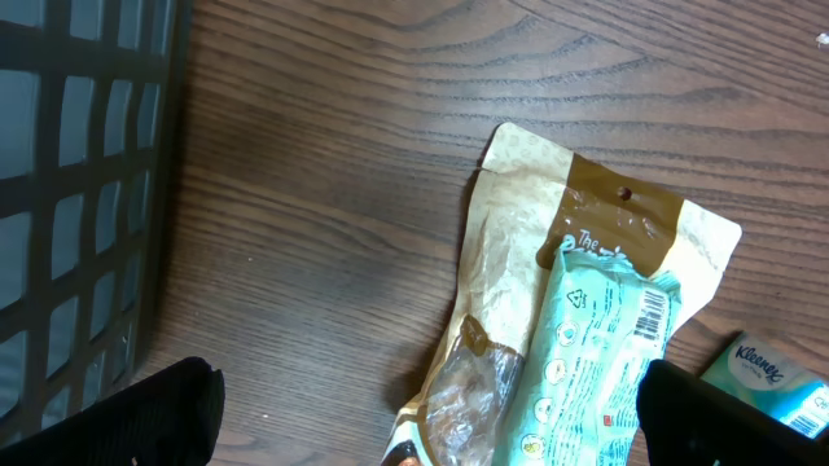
Question: How far is the printed barcode seen at (653,311) from the end effector fingertips (cm)?
Answer: ~17.1 centimetres

